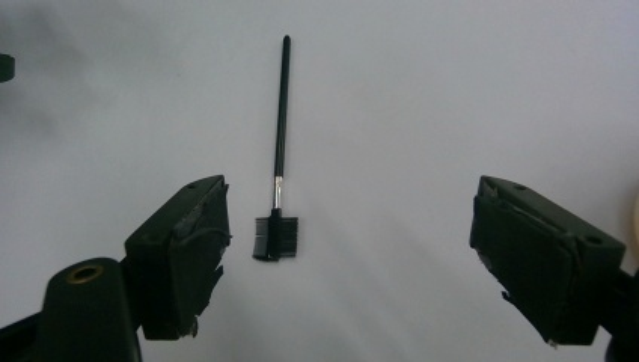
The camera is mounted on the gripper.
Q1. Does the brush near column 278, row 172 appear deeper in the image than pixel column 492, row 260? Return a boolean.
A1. True

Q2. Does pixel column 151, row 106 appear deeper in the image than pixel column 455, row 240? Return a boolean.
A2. True

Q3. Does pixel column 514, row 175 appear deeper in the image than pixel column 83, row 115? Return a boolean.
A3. False

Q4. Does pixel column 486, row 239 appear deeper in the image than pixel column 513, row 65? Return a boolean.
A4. False

